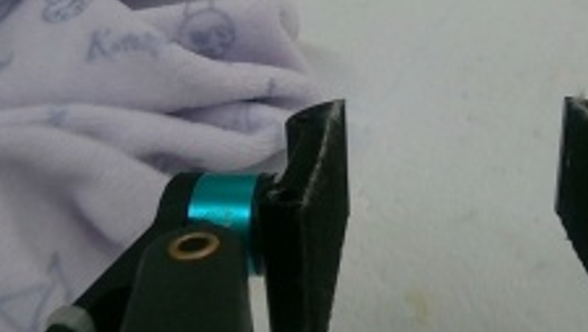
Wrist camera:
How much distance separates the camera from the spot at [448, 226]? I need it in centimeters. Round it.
17 centimeters.
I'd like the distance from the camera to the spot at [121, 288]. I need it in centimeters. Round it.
8 centimeters.
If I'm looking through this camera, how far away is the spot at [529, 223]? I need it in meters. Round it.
0.17 meters.
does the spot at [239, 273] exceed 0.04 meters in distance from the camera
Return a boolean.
True
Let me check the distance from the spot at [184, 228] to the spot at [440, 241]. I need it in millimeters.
113 millimeters.
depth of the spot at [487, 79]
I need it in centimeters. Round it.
21 centimeters.
